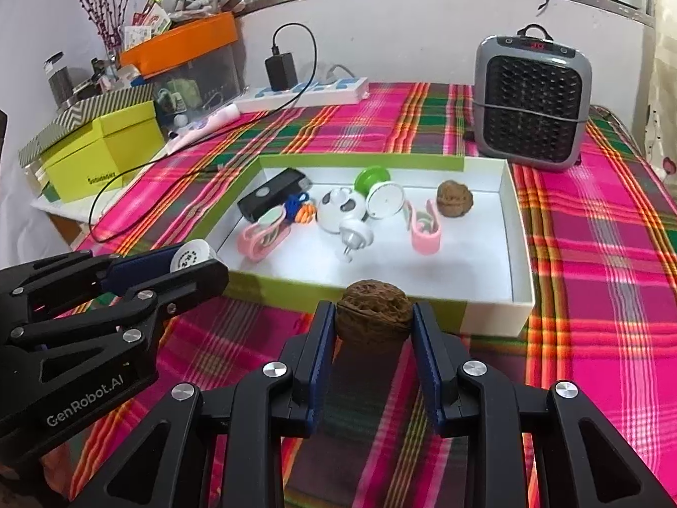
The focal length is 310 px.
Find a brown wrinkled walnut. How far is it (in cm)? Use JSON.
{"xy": [374, 315], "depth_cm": 10.8}
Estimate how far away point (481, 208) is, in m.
0.250
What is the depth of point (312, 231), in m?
0.254
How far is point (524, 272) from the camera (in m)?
0.166
